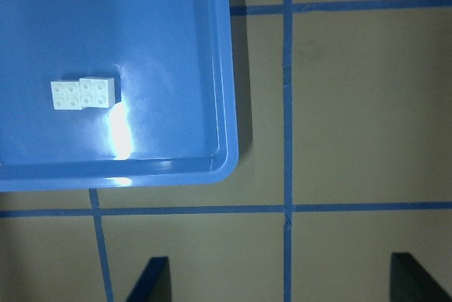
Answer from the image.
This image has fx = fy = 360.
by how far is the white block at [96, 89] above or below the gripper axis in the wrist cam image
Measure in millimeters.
78 millimeters up.
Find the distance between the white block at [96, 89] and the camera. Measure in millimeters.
Approx. 403 millimeters.
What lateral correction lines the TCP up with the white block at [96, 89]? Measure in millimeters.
185 millimeters left.
